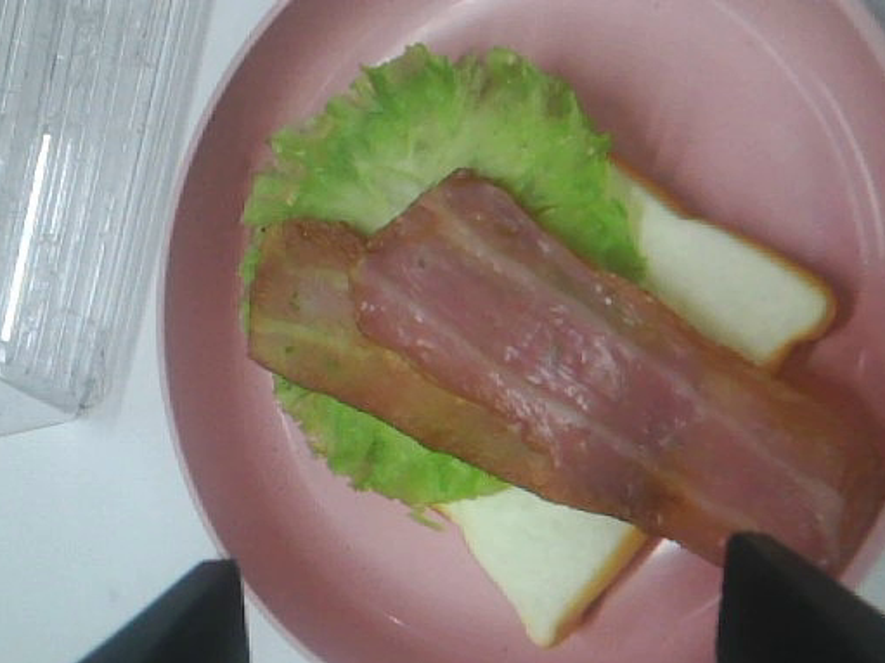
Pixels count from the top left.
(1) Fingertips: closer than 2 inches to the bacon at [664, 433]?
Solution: No
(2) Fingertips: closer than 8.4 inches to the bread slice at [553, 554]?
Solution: Yes
